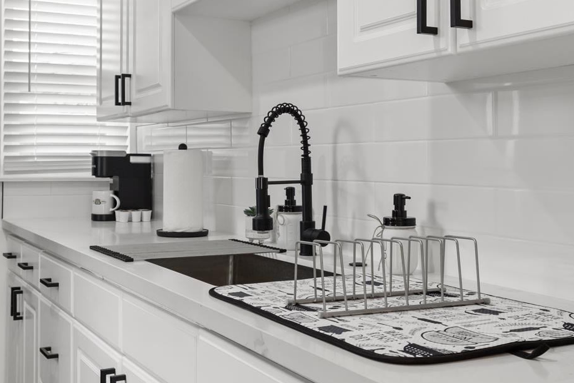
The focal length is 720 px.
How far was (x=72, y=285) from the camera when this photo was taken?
85.4 inches

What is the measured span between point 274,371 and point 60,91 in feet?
8.40

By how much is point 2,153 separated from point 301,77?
5.43 feet

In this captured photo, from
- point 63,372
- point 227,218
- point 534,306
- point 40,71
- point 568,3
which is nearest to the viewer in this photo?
point 568,3

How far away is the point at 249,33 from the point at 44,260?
1100 millimetres

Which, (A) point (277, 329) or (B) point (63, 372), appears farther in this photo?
(B) point (63, 372)

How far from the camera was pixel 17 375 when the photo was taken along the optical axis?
2991mm

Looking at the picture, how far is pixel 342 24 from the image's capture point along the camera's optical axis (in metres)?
1.50

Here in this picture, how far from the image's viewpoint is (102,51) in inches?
117

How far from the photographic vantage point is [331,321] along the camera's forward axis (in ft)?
3.79

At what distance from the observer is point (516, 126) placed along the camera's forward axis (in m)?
1.53

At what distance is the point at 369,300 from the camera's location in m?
1.34

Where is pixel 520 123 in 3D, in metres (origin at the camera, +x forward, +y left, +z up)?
(1.52, -0.48, 0.14)

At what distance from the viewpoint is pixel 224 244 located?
7.58 feet

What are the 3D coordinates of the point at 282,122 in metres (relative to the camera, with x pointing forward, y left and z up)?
(2.34, 0.02, 0.23)

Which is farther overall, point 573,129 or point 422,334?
point 573,129

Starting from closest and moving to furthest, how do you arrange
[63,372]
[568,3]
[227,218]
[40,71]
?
[568,3]
[63,372]
[227,218]
[40,71]

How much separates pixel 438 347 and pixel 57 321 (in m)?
1.68

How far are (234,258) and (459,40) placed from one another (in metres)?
1.02

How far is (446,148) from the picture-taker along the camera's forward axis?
66.8 inches

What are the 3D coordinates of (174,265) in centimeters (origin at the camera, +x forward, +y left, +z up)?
(186, 29, -19)

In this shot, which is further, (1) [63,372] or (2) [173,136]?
(2) [173,136]

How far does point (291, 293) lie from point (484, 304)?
0.36 metres
